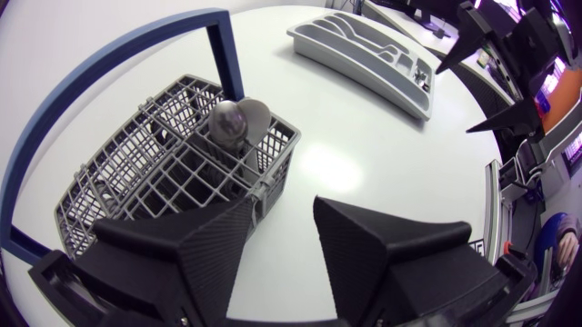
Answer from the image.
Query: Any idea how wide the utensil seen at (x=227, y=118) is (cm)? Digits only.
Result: 2.8
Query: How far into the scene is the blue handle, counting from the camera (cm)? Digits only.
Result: 9.9
